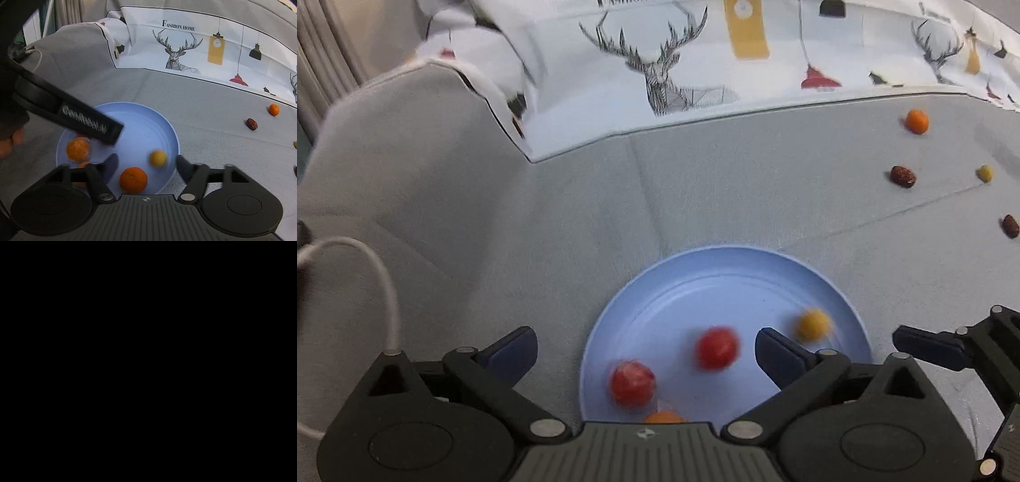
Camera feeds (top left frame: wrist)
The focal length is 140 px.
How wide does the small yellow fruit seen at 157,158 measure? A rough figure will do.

1 inch

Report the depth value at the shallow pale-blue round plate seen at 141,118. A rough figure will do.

10 inches

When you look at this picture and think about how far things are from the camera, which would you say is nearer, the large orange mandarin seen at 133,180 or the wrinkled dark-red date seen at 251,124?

the large orange mandarin

